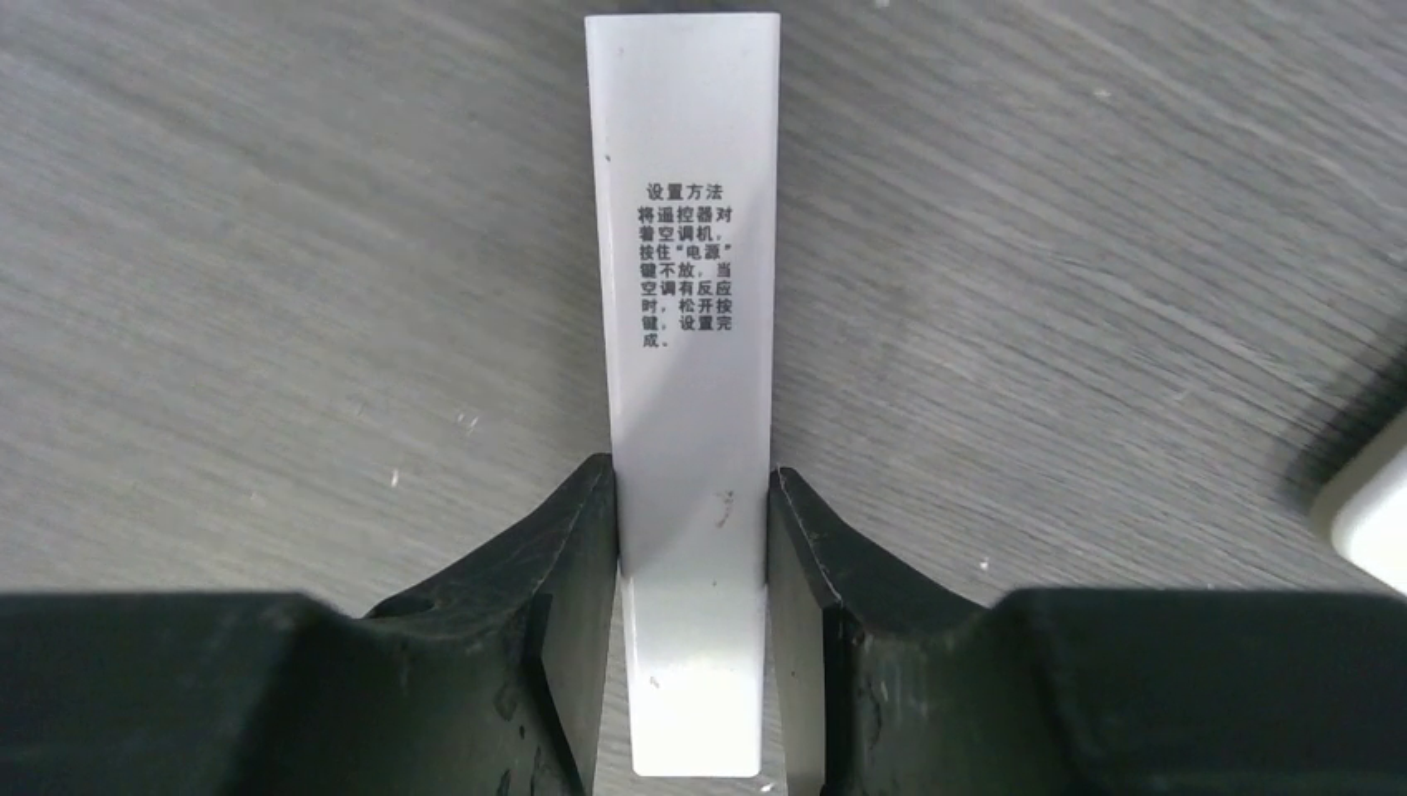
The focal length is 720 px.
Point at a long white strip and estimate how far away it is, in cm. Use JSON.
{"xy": [681, 65], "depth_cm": 10.6}
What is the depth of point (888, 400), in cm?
15.3
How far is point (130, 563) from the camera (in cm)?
16.7
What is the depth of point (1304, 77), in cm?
13.0
